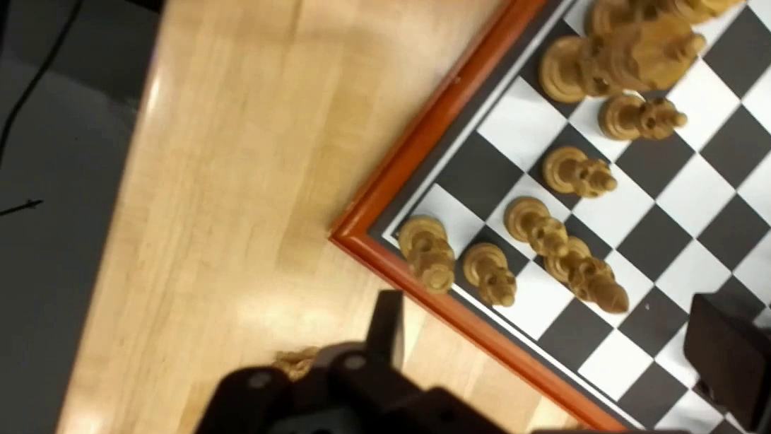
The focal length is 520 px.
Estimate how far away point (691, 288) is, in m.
0.355
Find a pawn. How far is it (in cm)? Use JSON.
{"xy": [485, 266], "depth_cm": 31.3}
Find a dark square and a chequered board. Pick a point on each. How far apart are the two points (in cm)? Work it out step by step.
Dark square: at (743, 142), depth ≈ 33.2 cm
Chequered board: at (717, 221), depth ≈ 34.4 cm
Gap in the image plane ≈ 5.1 cm
Depth gap = 34.4 - 33.2 = 1.2 cm
Total distance = √(gap in the image plane² + depth gap²) = √(5.1² + 1.2²) = 5.2 cm
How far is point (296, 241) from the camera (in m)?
0.341
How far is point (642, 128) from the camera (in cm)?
27.7
